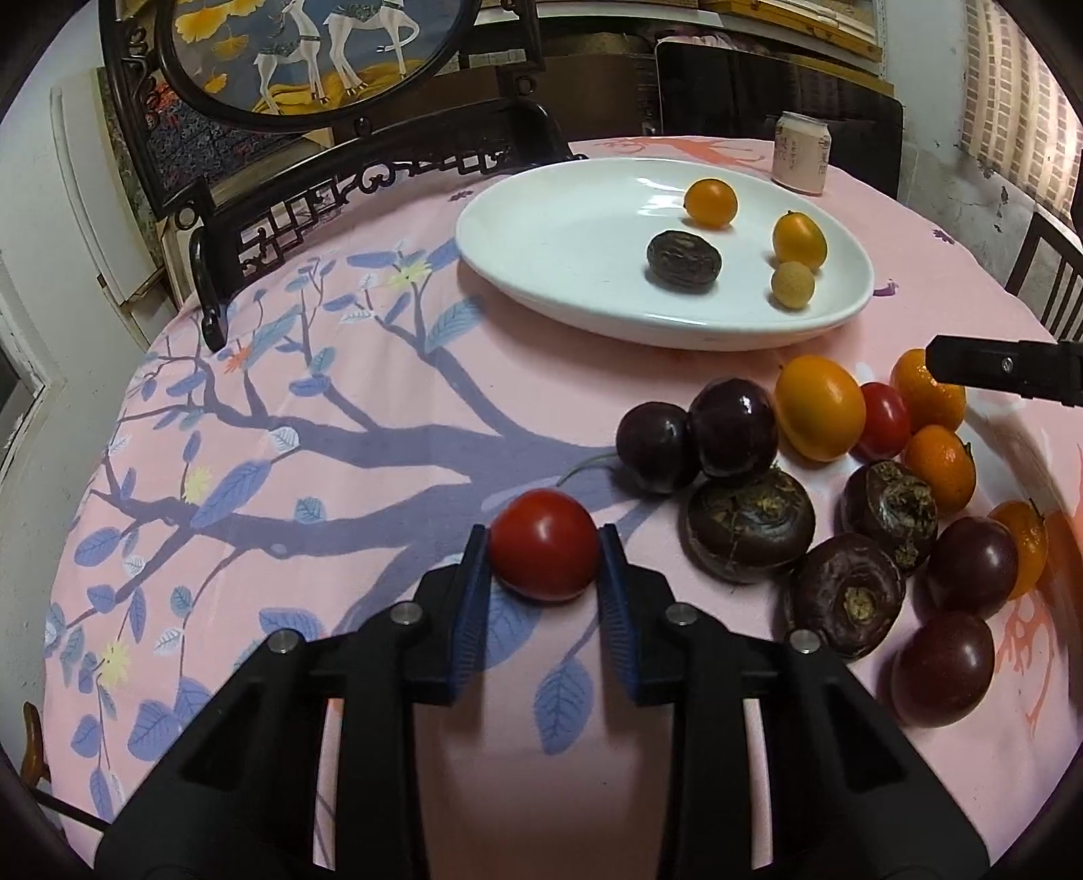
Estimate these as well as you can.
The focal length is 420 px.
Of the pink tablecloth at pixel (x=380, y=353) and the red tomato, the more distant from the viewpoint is the pink tablecloth.
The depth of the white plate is 26.6 centimeters.
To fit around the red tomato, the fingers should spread 3.0 centimeters.
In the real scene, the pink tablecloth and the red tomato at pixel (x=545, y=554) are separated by 15.1 centimeters, point to point.
